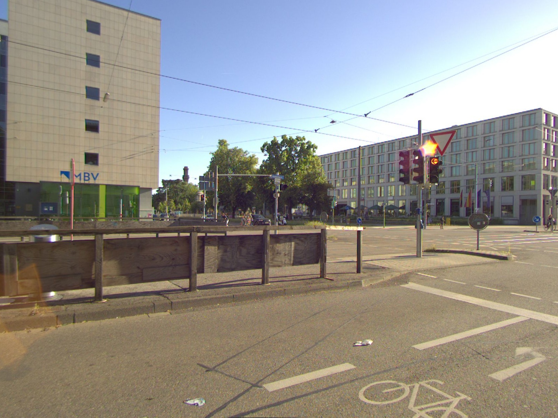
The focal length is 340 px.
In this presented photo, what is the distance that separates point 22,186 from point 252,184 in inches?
1829

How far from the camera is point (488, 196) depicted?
79.8m

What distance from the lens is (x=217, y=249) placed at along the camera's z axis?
19.7ft

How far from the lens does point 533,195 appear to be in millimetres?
72674

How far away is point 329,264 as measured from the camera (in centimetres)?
917

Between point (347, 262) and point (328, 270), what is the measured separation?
6.04 feet

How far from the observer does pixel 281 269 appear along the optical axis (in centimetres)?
806

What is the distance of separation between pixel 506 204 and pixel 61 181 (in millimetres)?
89178

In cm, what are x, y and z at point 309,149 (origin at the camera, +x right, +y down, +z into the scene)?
(581, -1099, 6672)

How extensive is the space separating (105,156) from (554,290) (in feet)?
124

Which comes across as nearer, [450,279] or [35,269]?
[35,269]

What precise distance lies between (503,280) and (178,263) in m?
7.00

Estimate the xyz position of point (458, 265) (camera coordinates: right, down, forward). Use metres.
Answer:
(4.89, 1.49, 9.60)

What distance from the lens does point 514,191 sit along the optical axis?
75.6 m

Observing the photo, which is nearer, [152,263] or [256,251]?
[152,263]

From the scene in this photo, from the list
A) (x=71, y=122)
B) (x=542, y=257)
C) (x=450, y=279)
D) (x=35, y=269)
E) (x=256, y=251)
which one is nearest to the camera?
(x=35, y=269)

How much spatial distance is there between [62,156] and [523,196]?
3414 inches

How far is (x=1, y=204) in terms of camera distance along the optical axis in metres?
41.7

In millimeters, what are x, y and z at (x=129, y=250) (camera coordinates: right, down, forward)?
(-2296, 614, 5166)

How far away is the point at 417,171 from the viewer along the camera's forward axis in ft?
37.3

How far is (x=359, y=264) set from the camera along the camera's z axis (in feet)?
30.8

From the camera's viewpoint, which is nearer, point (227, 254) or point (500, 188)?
point (227, 254)

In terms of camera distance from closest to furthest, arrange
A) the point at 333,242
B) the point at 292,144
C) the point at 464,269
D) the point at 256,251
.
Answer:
the point at 256,251, the point at 464,269, the point at 333,242, the point at 292,144
